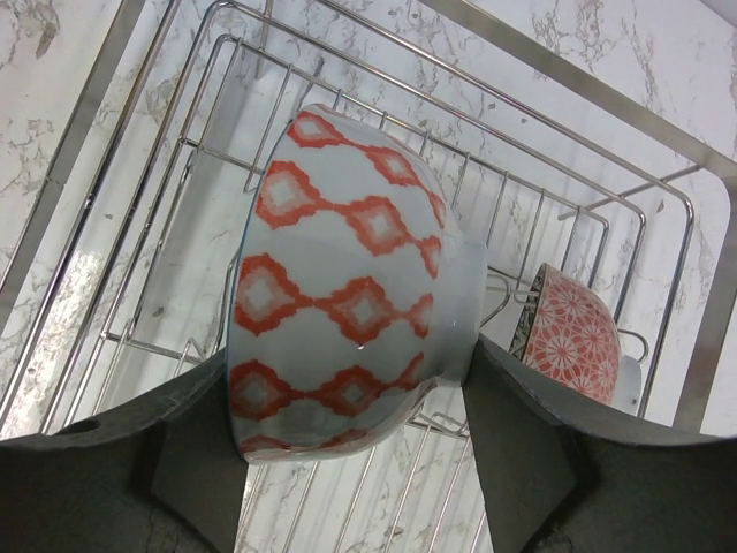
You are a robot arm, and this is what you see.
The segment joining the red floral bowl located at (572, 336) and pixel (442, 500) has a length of 17.8 centimeters.
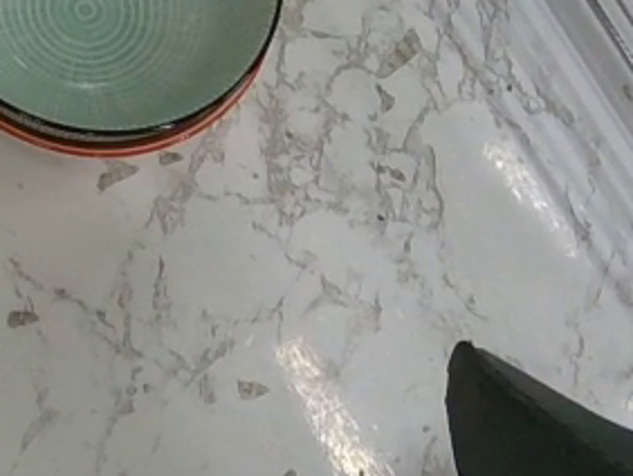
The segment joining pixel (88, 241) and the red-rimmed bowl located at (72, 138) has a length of 7.1 centimeters.
